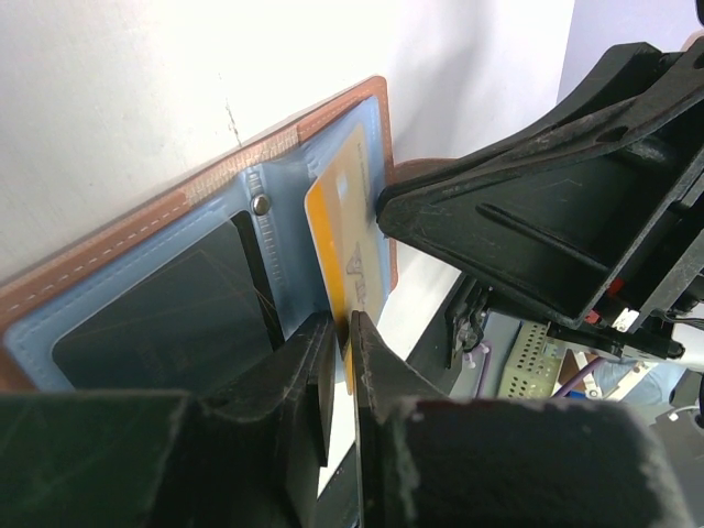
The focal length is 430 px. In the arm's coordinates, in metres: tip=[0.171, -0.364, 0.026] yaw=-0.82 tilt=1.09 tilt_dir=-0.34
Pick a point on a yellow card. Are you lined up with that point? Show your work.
Yellow card: pixel (350, 235)
Going straight down, the gripper lands at: (317, 306)
Gap right in the picture ≈ 0.010 m
Gap up in the picture ≈ 0.025 m
Picture right, in the arm's axes = (cos(yaw), sin(yaw)) = (cos(-0.82), sin(-0.82)) = (0.682, -0.731)
Picture up, in the arm's axes = (-sin(yaw), cos(yaw)) = (0.731, 0.682)
Move = gap right * picture right + gap up * picture up = 0.010 * (0.682, -0.731) + 0.025 * (0.731, 0.682) = (0.025, 0.010) m
New position = tip + move = (0.171, -0.364) + (0.025, 0.010) = (0.196, -0.354) m
Distance to move = sqrt(0.025^2 + 0.010^2) = 0.027 m
Lined up (within 0.02 m)? 0.027 >= 0.02, so no
